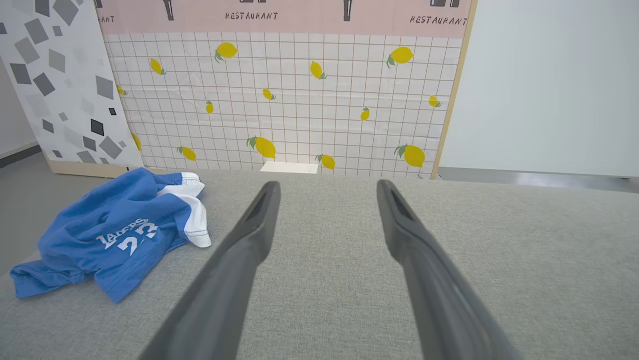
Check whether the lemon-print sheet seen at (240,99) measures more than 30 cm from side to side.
Yep.
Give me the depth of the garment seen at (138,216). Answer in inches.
9.9 in.
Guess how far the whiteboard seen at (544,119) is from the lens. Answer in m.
0.959 m.
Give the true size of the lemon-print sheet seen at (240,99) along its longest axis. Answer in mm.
1229 mm.
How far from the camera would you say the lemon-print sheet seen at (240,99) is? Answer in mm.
891 mm.
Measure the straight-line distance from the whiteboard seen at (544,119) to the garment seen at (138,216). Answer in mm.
1358 mm.
